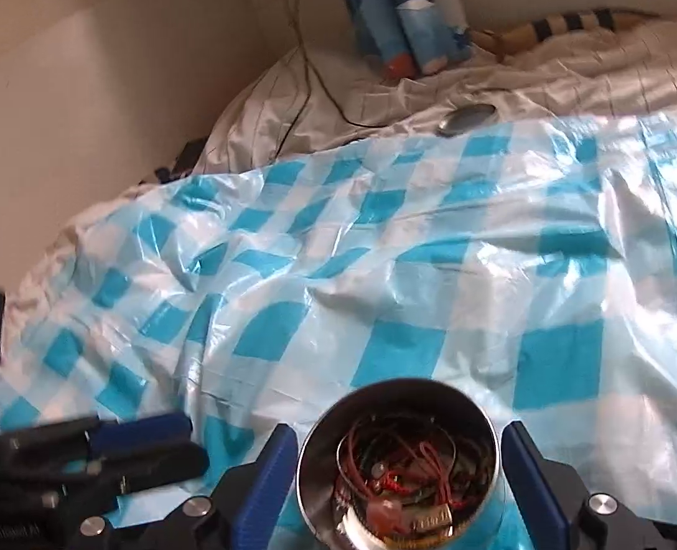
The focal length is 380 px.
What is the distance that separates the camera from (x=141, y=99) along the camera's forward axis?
78.8 cm

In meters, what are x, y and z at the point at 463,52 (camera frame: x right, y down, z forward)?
(0.241, -0.490, 0.693)

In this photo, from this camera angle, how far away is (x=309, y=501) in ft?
0.525

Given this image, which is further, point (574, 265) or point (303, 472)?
point (574, 265)

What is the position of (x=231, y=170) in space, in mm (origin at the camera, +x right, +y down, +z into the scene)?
(-201, -197, 677)

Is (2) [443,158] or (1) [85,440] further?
(2) [443,158]

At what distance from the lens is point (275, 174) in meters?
0.638

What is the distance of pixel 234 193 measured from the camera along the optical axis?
0.606m

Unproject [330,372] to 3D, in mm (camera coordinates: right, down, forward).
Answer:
(-6, 69, 267)

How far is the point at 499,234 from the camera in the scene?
0.968 feet

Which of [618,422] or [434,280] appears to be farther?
[434,280]

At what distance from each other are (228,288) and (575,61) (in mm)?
647

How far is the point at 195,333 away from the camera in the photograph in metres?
0.359

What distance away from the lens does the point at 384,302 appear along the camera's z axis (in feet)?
0.952

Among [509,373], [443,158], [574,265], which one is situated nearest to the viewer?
[509,373]

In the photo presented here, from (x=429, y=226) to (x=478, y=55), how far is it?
0.569 metres

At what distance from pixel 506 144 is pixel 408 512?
431 mm

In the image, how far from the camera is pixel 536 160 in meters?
0.380

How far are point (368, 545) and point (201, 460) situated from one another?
80 mm

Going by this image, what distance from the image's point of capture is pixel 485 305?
253 mm

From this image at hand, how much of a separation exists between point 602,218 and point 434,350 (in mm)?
178

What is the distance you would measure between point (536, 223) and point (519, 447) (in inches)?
9.63

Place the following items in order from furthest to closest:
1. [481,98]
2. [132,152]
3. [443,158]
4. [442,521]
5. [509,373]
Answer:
[132,152] > [481,98] > [443,158] > [509,373] > [442,521]
